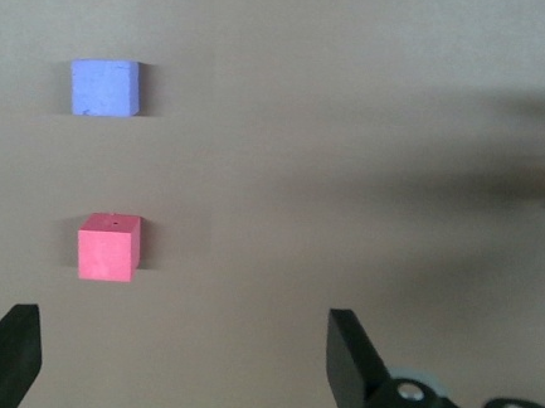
- Which side of the pinkish-red cube at (x=108, y=247) are the gripper jaws on in the image, right or left?
- right
- vertically in the picture, does the pinkish-red cube at (x=108, y=247) go down or up to reach the purple-blue cube at (x=107, y=87)?
- up
- As seen in the frame, on which horizontal side of the fingertips is the purple-blue cube at (x=107, y=87)?
- left
